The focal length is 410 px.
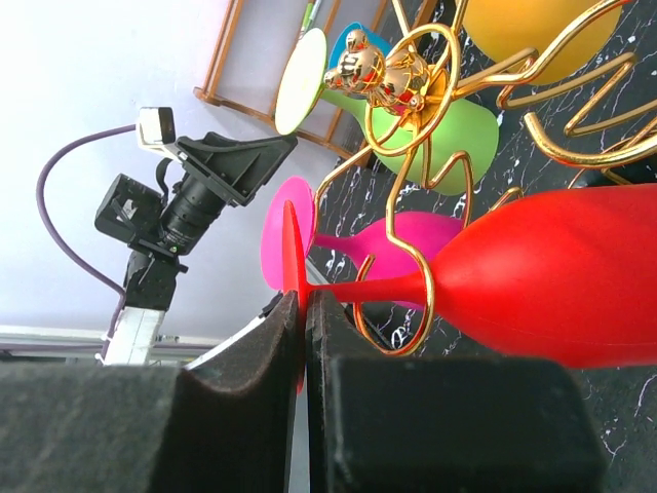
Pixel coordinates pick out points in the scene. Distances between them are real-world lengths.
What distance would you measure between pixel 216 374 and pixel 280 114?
263mm

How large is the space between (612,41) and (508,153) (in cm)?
14.5

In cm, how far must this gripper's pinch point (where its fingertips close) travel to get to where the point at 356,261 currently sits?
15.5

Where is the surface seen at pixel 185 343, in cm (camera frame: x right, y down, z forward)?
(-33.4, 21.6, 93.4)

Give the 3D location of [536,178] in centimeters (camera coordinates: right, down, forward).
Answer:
(23.5, -8.2, 45.5)

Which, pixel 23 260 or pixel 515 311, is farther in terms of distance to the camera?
pixel 23 260

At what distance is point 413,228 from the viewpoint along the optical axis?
30.4 cm

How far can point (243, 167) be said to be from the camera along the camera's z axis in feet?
1.476

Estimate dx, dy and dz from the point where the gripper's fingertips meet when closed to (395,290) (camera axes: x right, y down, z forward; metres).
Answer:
(0.034, -0.001, 0.010)

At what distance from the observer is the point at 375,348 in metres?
0.090

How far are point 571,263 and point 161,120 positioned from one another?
0.440m

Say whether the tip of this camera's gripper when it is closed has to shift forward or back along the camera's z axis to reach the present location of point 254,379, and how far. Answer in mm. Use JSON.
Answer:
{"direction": "back", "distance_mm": 83}

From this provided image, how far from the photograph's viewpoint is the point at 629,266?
0.129 metres

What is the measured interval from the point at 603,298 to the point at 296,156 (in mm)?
793

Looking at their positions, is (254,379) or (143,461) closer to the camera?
(143,461)

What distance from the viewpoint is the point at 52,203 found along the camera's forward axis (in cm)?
73.5

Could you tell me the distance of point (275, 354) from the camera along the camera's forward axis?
0.086 metres

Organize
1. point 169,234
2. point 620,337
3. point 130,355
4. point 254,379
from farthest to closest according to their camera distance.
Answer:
point 130,355
point 169,234
point 620,337
point 254,379

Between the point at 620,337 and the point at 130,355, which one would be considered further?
the point at 130,355

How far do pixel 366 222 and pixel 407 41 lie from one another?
20.49 inches

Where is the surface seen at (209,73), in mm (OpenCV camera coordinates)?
(-217, -321, 729)

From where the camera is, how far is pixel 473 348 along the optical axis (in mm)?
487

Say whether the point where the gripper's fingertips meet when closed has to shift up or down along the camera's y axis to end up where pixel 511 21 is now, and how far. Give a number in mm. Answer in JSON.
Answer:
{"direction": "up", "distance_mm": 164}

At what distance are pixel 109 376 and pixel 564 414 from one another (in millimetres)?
37

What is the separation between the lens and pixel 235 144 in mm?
465

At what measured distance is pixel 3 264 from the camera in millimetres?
746

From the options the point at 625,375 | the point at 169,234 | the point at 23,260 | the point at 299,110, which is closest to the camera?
the point at 299,110
